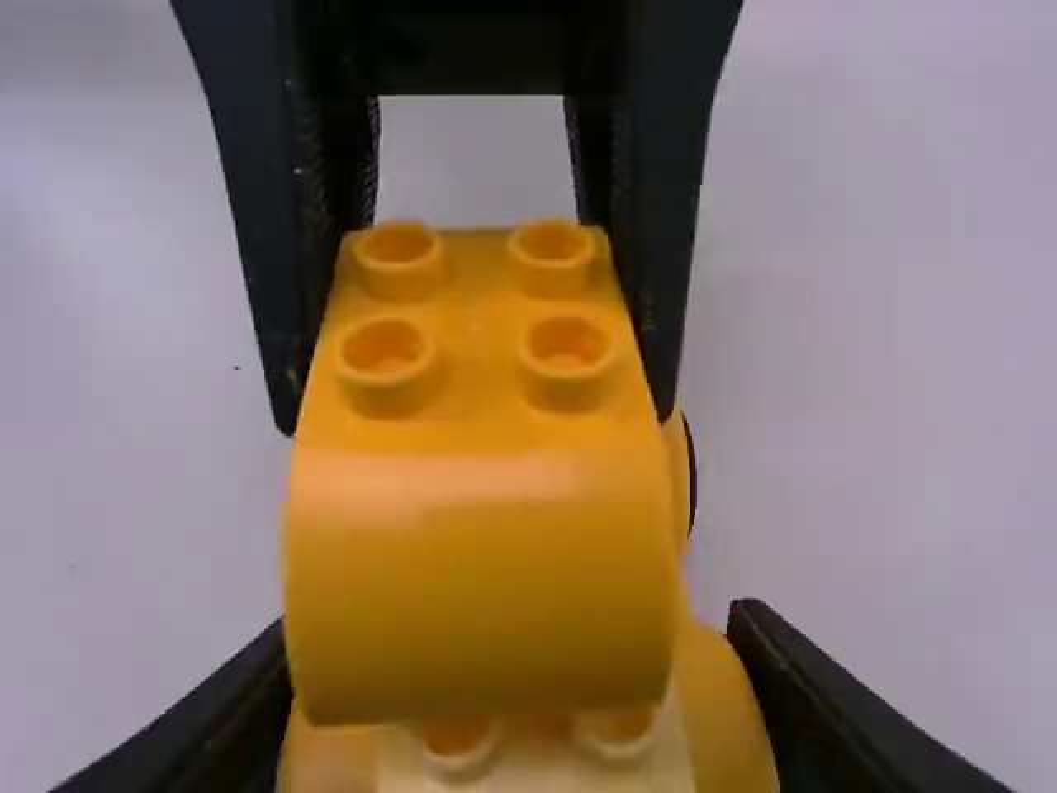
Give the true size of the yellow block seen at (479, 546) along its longest axis. (Unit: cm) No need to be exact. Return JSON.
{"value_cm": 5}
width check, the yellow block seen at (479, 546) vs 2 cm: is it wider
Return JSON.
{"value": true}
What's the z-distance of the yellow block seen at (479, 546) from the camera in cm? No need to be exact. Return JSON.
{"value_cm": 5}
